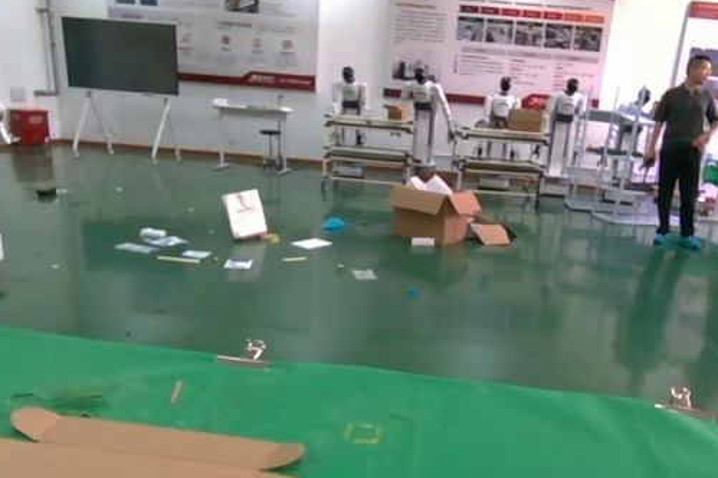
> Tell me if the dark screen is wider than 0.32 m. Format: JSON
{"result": true}
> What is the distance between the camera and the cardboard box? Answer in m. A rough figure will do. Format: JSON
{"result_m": 4.3}
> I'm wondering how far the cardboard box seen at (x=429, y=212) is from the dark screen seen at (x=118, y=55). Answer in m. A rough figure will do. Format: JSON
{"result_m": 4.3}
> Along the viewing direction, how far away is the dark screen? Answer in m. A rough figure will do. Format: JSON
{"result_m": 6.1}
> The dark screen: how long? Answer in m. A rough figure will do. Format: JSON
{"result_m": 1.2}
